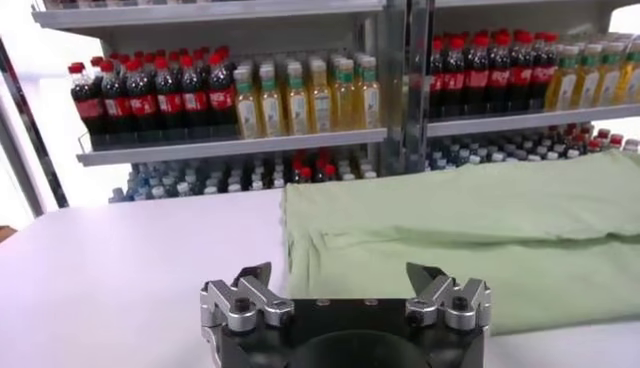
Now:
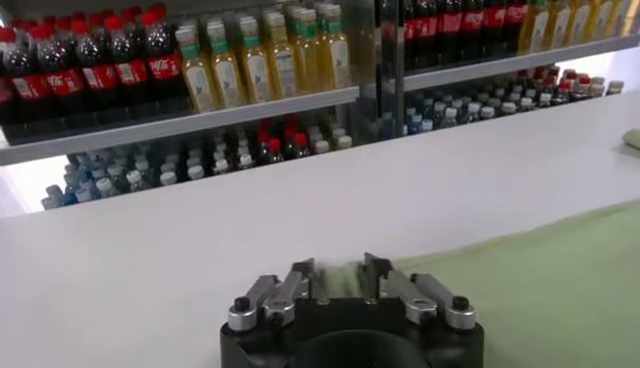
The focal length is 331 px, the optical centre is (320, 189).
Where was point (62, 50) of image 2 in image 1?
[145, 80]
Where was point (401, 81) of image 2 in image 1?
[425, 126]
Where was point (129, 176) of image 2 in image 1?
[179, 186]
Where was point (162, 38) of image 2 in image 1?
[222, 75]
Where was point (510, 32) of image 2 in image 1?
[536, 90]
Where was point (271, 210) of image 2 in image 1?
[284, 217]
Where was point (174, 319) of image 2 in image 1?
[203, 279]
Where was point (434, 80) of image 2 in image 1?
[458, 128]
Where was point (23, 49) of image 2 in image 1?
[116, 77]
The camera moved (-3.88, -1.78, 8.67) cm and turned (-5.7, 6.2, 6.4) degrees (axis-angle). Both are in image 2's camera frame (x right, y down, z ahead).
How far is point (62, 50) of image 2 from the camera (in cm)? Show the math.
In image 1: (145, 80)
Lens distortion: small
Without the rotation = (145, 80) rotated by (5.7, -6.2, -6.4) degrees = (74, 58)
Parallax in x = 74 - 62 = 12 px
Pixels from centre = 74 - 320 = -246 px
Depth = (focal length * move right - pixels from centre * move ahead) / parallax = (331 * (-3.88) - (-246) * 8.67) / 12 = (-1284.28 - (-2132.82)) / 12 = 848.54 / 12 = 70.7 cm
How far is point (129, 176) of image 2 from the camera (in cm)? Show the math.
In image 1: (179, 186)
Lens distortion: small
Without the rotation = (179, 186) rotated by (5.7, -6.2, -6.4) degrees = (133, 171)
Parallax in y = 171 - 176 = -5 px, too small to triangulate
Depth by eye ~ 87.0 cm
